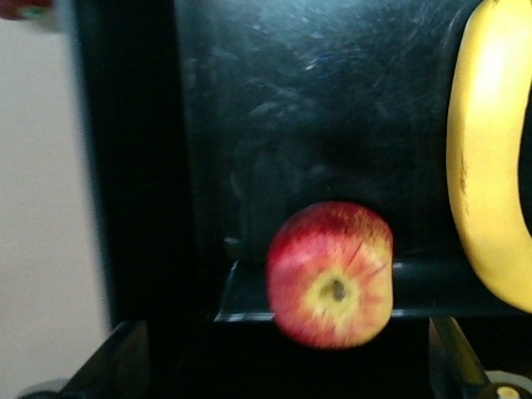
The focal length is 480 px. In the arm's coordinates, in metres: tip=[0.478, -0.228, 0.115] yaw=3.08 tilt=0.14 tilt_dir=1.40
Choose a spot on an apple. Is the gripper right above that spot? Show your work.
Apple: pixel (331, 276)
Spot straight below the gripper: (301, 255)
Offset right in the image ≈ 0.014 m
Offset up in the image ≈ -0.010 m
Image right, in the arm's axes = (cos(yaw), sin(yaw)) = (cos(3.08), sin(3.08)) = (-0.998, 0.062)
Image up, in the arm's axes = (-sin(yaw), cos(yaw)) = (-0.062, -0.998)
Move = offset right * image right + offset up * image up = 0.014 * (-0.998, 0.062) + (-0.010) * (-0.062, -0.998) = (-0.013, 0.011) m
Goal = tip + move = (0.478, -0.228) + (-0.013, 0.011) = (0.465, -0.217) m
Length of the move = sqrt((-0.013)^2 + 0.011^2) = 0.017 m
Lined up (within 0.02 m)? 0.017 < 0.02, so yes
